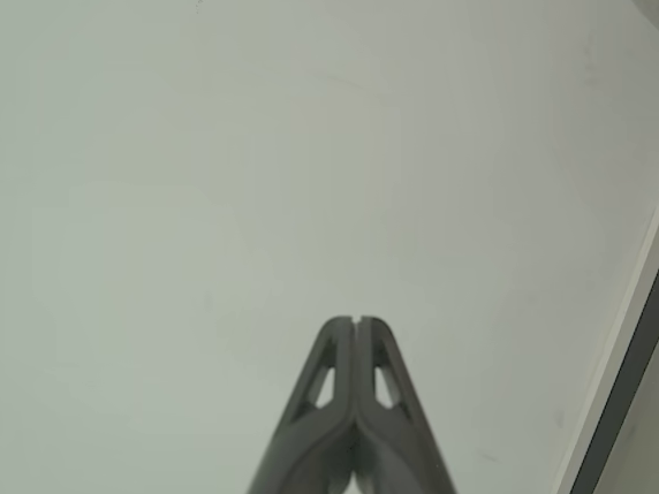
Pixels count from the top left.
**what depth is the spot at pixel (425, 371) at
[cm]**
73.2

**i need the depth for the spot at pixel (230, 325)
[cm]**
70.6

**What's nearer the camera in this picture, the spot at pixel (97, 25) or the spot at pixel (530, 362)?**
spot at pixel (97, 25)

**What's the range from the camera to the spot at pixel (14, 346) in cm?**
71.9

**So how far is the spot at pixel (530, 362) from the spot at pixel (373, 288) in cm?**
24.3

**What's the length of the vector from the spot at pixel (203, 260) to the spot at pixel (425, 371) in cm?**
31.9

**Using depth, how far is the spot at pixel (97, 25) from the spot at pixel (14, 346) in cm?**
40.7

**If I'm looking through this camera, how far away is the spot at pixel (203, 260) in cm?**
67.3

